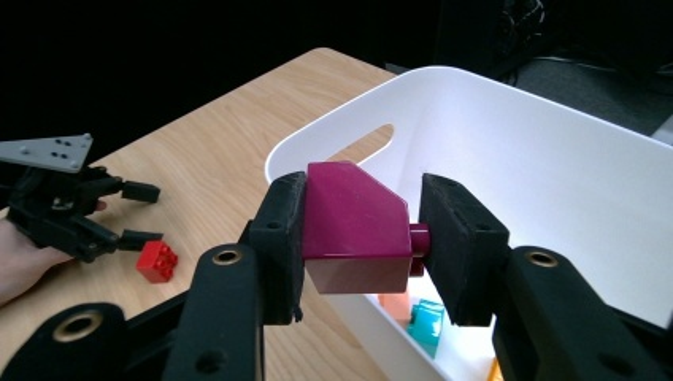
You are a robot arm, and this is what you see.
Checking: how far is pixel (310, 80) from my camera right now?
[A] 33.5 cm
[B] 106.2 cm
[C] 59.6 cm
C
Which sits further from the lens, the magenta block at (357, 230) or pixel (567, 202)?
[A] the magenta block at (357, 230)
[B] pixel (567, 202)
B
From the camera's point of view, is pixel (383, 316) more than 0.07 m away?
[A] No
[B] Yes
B
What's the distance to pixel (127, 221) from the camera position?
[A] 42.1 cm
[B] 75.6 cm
A
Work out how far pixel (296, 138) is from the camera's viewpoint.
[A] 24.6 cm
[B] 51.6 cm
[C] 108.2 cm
A
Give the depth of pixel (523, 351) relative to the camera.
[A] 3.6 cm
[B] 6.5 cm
B
